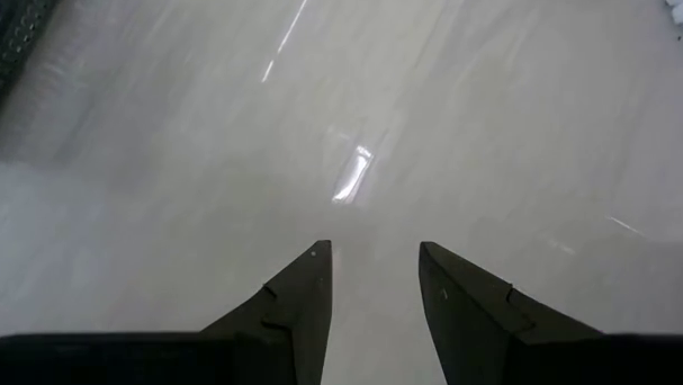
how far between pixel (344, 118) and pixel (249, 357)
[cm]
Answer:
20.8 cm
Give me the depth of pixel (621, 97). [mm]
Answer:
273 mm
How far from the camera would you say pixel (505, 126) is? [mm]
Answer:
256 mm
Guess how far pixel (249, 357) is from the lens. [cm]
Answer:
4.0 cm
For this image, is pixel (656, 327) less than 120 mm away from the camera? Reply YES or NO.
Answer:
NO
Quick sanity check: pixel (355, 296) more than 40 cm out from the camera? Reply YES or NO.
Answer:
NO
